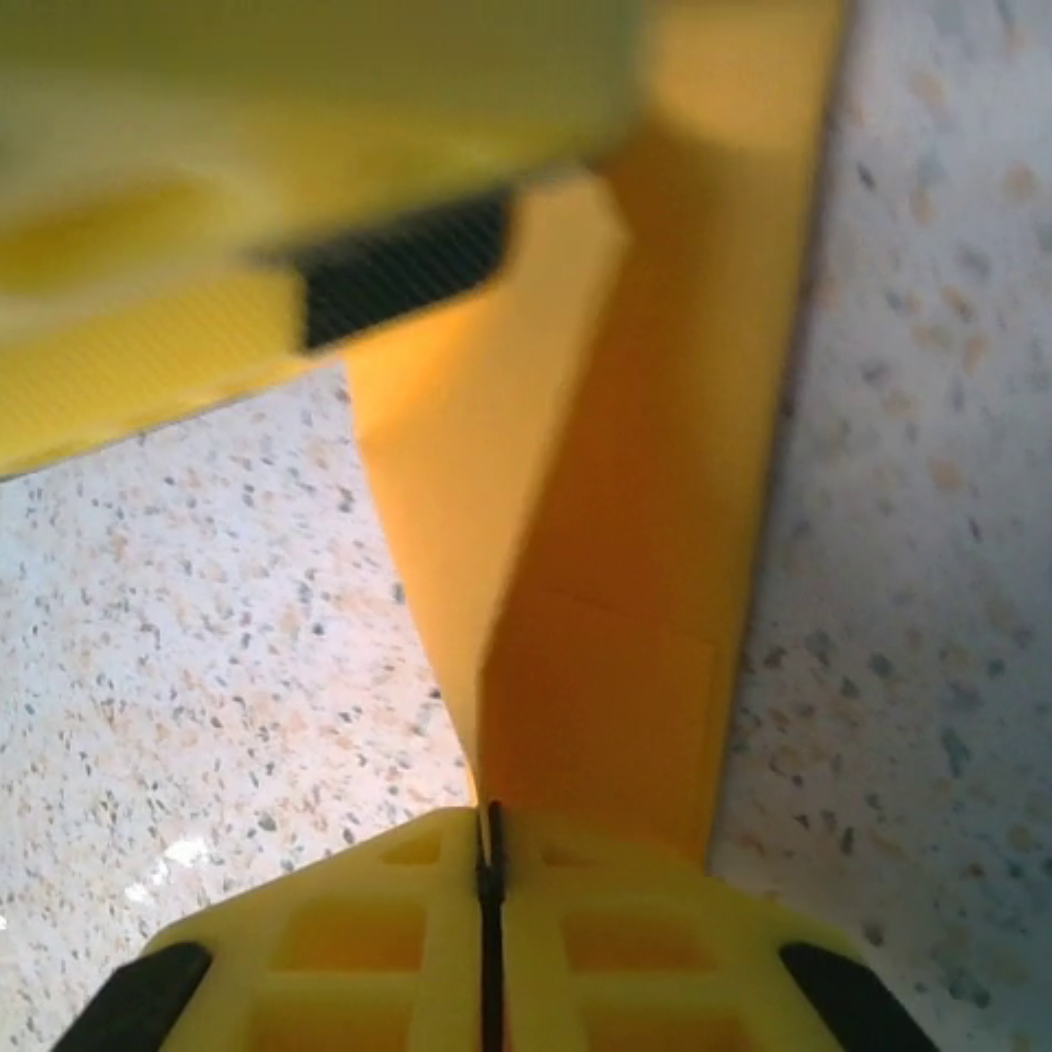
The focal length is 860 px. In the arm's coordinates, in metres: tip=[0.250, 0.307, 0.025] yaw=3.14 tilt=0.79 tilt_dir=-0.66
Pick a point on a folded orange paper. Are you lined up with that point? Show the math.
Folded orange paper: pixel (630, 546)
Spot straight below the gripper: (573, 813)
Error right in the picture ≈ 0.009 m
Error up in the picture ≈ 0.032 m
Picture right, in the arm's axes = (cos(yaw), sin(yaw)) = (cos(3.14), sin(3.14)) = (-1.000, 0.002)
Picture up, in the arm's axes = (-sin(yaw), cos(yaw)) = (-0.002, -1.000)
Move = error right · picture right + error up · picture up = 0.009 · (-1.000, 0.002) + 0.032 · (-0.002, -1.000) = (-0.009, -0.032) m
New position = tip + move = (0.250, 0.307) + (-0.009, -0.032) = (0.241, 0.275) m
Length of the move = √((-0.009)² + (-0.032)²) = 0.033 m
Lined up (within 0.02 m)? 0.033 ≥ 0.02, so no
